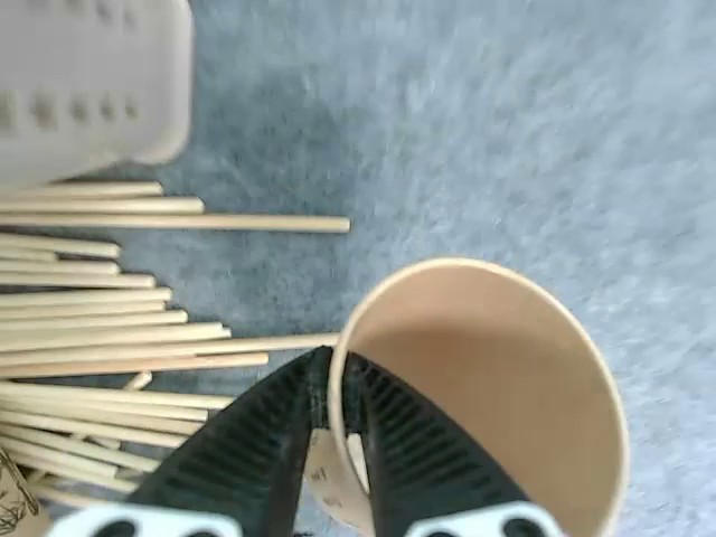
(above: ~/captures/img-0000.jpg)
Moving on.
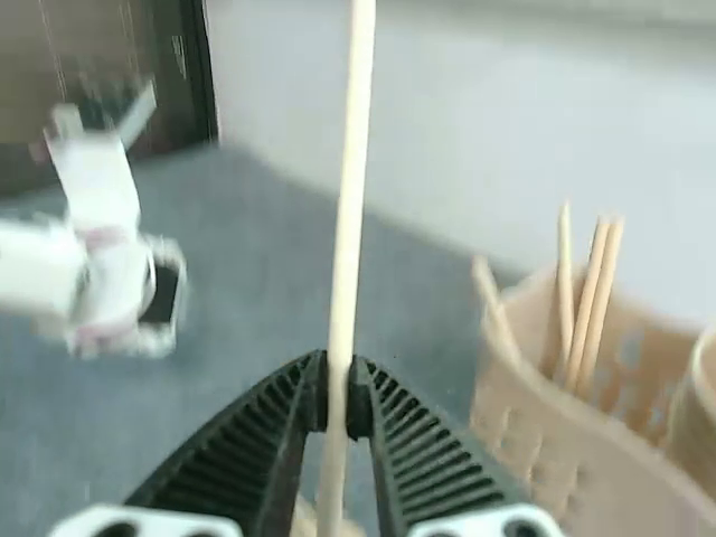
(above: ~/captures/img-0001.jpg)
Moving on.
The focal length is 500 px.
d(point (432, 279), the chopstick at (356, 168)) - 387 millimeters
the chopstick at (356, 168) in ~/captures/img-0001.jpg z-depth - 121 millimeters
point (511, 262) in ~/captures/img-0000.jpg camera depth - 232 millimeters
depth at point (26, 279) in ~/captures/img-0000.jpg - 229 millimeters
